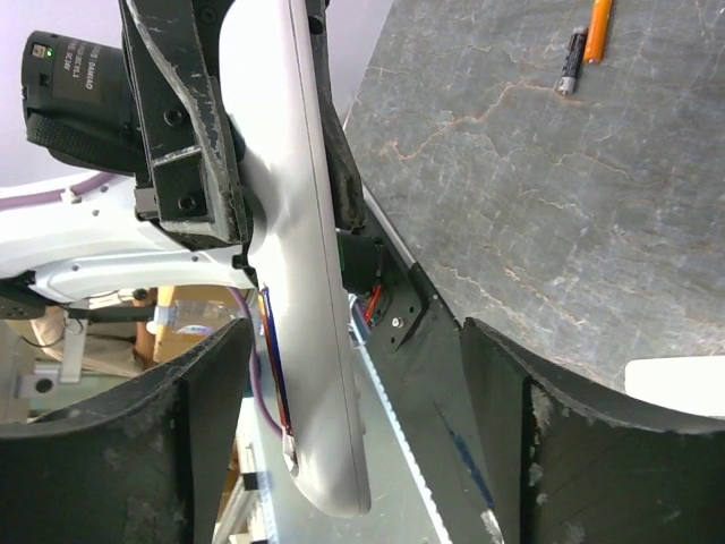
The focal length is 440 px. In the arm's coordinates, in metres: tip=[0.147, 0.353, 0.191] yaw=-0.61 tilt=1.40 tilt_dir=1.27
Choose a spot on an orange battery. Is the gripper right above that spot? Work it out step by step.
Orange battery: at (597, 42)
Spot straight below the gripper: (643, 358)
Gap right in the picture ≈ 0.020 m (measured in the arm's xy plane; from this camera angle, the point appears left of the landing spot)
Gap up in the picture ≈ 0.197 m
Picture right, in the arm's axes = (cos(yaw), sin(yaw)) = (cos(-0.61), sin(-0.61)) = (0.820, -0.573)
Picture up, in the arm's axes = (-sin(yaw), cos(yaw)) = (0.573, 0.820)
Move = gap right × picture right + gap up × picture up = 0.020 × (0.820, -0.573) + 0.197 × (0.573, 0.820) = (0.129, 0.150) m
Target = tip + move = (0.147, 0.353) + (0.129, 0.150) = (0.276, 0.503) m
Distance to move = √(0.129² + 0.150²) = 0.198 m
Lined up (within 0.02 m)? 0.198 ≥ 0.02, so no
